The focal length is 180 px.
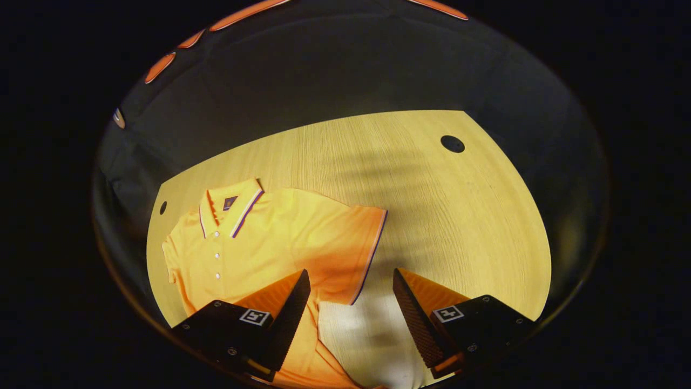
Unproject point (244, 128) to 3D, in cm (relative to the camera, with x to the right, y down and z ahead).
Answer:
(-23.9, -18.8, 32.1)

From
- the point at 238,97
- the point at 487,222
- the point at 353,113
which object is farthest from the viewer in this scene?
the point at 353,113

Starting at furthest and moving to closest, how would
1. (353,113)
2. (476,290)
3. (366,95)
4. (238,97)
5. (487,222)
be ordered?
(353,113), (366,95), (238,97), (487,222), (476,290)

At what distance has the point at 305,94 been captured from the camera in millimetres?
276

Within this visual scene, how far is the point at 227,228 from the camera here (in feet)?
0.788

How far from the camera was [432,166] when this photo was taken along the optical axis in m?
0.267

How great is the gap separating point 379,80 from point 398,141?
0.151 m

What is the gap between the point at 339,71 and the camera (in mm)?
233

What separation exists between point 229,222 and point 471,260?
382 millimetres

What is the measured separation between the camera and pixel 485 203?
0.714 feet

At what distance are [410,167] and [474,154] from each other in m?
0.160

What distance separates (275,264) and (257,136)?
0.338m

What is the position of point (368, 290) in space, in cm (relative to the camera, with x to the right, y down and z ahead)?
(2.8, 12.7, 18.5)

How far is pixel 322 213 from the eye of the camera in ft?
0.807

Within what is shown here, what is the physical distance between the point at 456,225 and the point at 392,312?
161 mm

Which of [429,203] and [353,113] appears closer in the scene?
[429,203]

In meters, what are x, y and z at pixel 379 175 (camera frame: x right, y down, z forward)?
(0.053, -0.043, 0.269)

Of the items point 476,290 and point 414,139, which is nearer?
point 476,290

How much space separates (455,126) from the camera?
320 mm

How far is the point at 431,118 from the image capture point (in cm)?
33.8

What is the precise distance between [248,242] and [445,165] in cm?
35.7

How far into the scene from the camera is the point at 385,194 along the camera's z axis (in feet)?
0.821
